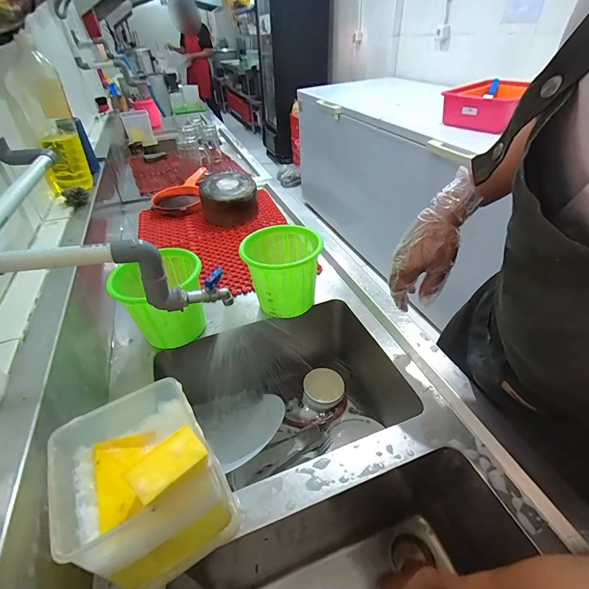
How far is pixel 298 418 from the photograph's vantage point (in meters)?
0.75

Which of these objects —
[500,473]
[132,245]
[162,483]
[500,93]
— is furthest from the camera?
[500,93]

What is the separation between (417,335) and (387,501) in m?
0.35

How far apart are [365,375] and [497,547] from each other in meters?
0.42

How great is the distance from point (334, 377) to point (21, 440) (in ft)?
1.99

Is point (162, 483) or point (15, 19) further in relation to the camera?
point (15, 19)

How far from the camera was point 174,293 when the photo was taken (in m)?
0.43

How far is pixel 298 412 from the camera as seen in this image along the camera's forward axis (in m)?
0.76

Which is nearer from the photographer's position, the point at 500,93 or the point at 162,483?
the point at 162,483

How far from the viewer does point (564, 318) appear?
23.4 centimetres

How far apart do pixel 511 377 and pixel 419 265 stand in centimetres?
18.2

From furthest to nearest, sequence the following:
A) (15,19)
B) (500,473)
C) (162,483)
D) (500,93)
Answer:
(500,93) > (15,19) > (500,473) > (162,483)

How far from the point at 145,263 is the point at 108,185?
1188 millimetres

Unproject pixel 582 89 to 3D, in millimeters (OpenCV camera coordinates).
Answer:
(185, -132, 212)

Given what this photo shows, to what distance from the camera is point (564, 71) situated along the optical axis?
8.81 inches

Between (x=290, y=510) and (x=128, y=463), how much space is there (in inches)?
8.00

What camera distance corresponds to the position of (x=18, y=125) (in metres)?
0.77

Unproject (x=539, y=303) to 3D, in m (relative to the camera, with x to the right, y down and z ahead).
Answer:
(0.193, 0.007, 0.261)

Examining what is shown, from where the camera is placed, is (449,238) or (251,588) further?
(251,588)

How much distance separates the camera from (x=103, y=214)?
1196mm

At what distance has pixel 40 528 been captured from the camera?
0.31m

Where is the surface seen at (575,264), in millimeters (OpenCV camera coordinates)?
(185, -20, 218)

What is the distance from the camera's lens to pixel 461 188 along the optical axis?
0.43m
